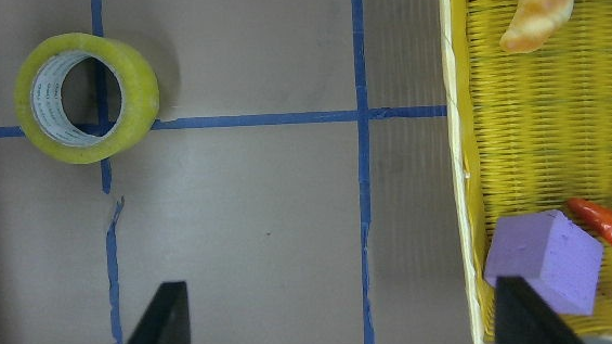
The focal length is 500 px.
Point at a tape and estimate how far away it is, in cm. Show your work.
Pixel: (44, 124)
Endpoints: (15, 85), (156, 114)
Apparent size = sqrt((156 - 15)^2 + (114 - 85)^2) = 144 px
Actual size: about 11.9 cm
Distance = focal length * actual size / apparent size = 500 * 11.9 / 144 = 41.3 cm
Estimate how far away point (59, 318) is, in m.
0.489
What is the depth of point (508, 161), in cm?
45.9
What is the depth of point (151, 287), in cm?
48.4
